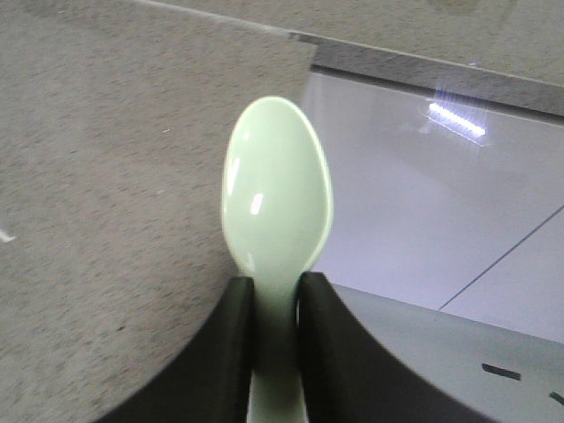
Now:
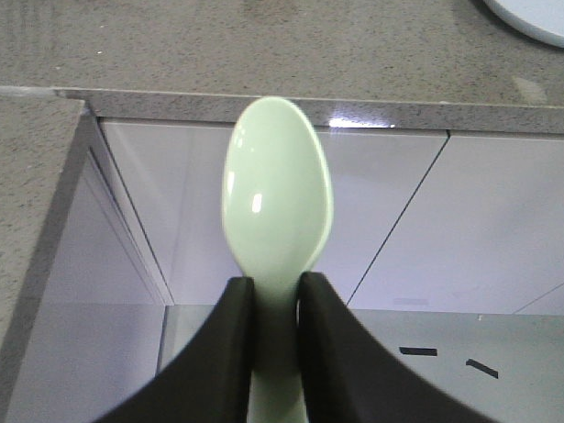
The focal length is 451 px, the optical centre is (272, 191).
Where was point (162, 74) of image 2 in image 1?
[385, 34]
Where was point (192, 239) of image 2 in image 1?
hidden
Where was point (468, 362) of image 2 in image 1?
[551, 395]
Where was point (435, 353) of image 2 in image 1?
[518, 378]
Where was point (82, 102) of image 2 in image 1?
[315, 46]
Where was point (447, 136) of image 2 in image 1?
out of view
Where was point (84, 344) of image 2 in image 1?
hidden
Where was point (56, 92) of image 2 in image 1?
[292, 34]
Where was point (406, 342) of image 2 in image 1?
[489, 360]
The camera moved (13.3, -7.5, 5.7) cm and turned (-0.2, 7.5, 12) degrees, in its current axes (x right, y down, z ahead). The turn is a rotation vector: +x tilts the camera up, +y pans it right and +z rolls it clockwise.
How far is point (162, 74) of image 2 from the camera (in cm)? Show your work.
In image 1: (385, 34)
Lens distortion: small
Corrected for the turn = (385, 34) rotated by (0.2, -7.5, -12) degrees = (290, 22)
Shift in x = 290 - 162 = 128 px
Pixels from centre = 290 - 272 = 18 px
Depth = (focal length × move right - pixels from centre × move ahead) / shift = (451 × 13.3 - 18 × 5.7) / 128 = (5998.3 - 102.6) / 128 = 5895.7 / 128 = 46.1 cm
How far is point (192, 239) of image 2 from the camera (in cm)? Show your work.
In image 1: hidden, so can't triangulate
Depth by eye ≈ 75.9 cm
